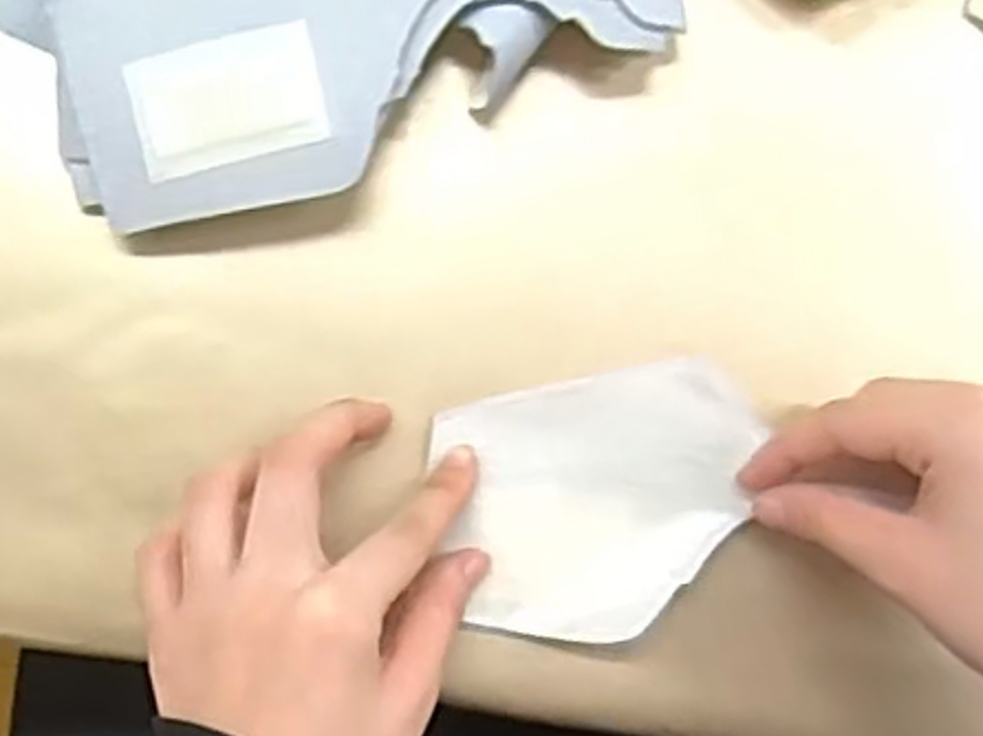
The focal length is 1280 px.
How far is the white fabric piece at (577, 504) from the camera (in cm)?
41.3
